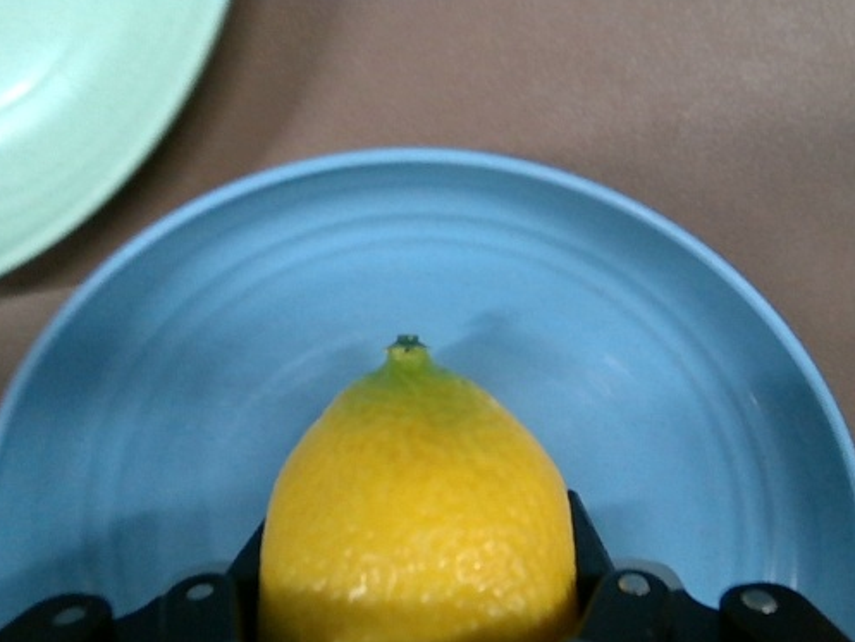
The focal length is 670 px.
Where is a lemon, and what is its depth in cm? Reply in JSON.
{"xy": [420, 546], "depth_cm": 9.8}
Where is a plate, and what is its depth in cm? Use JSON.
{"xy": [155, 408], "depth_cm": 14.5}
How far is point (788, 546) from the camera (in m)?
0.148
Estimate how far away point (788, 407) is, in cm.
14.6
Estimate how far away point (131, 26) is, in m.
0.136
